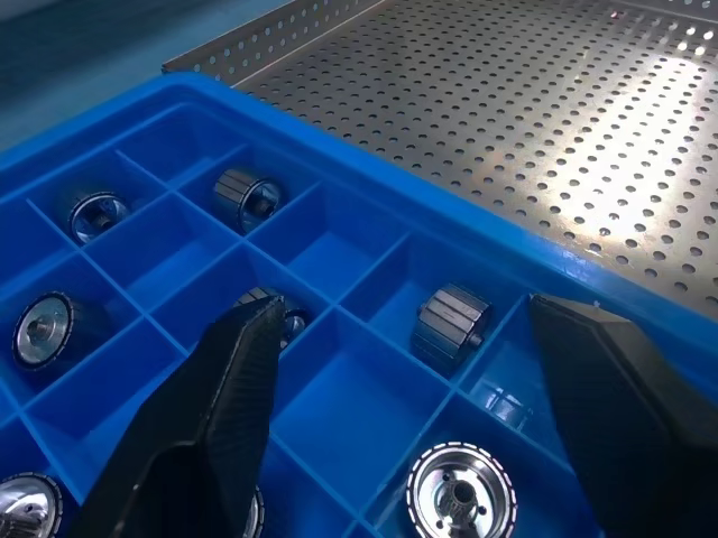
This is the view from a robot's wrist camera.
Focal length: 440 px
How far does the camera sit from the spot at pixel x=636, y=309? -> 14.7cm
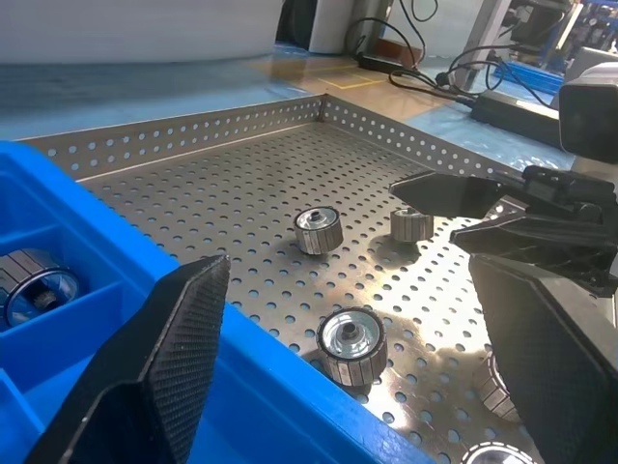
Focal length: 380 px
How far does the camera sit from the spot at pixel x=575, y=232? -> 17.7cm
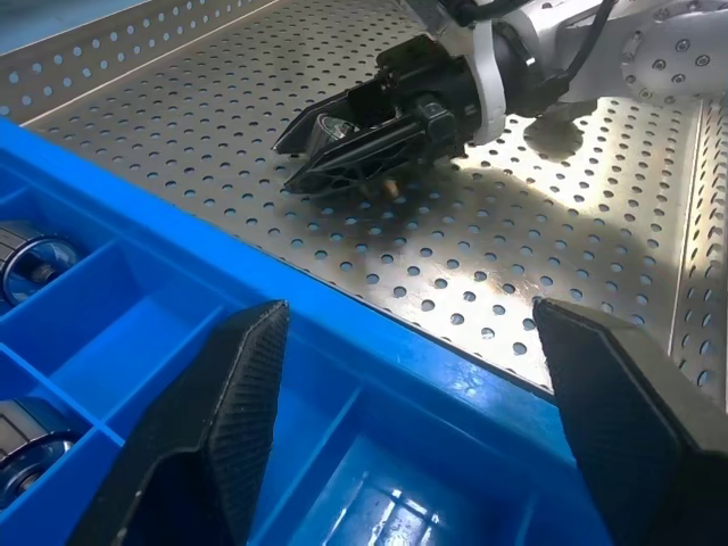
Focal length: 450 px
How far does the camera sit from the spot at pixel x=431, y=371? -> 12.2cm
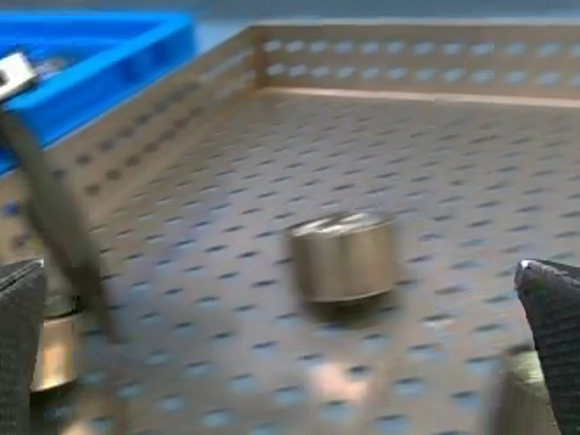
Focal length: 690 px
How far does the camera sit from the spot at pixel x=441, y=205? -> 28.6cm
